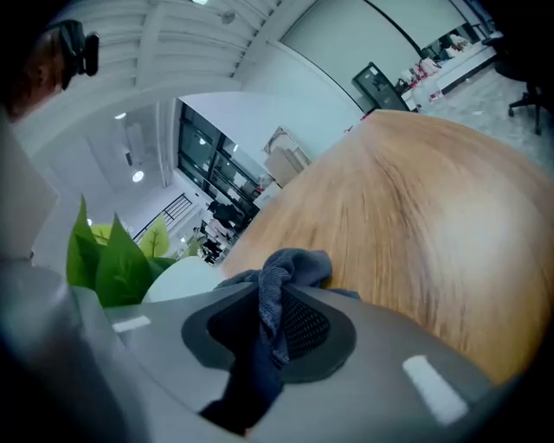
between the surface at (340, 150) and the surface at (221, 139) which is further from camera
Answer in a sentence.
In terms of distance to the camera, between the surface at (340, 150) and the surface at (221, 139) the larger belongs to the surface at (221, 139).
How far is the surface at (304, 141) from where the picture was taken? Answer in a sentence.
The estimated depth of the surface at (304, 141) from the camera is 2.45 meters.
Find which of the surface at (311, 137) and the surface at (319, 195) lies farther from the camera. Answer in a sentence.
Comparing the surface at (311, 137) with the surface at (319, 195), the object at greater depth is the surface at (311, 137).
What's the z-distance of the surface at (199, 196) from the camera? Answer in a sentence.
The surface at (199, 196) lies at roughly 5.81 meters from the camera.
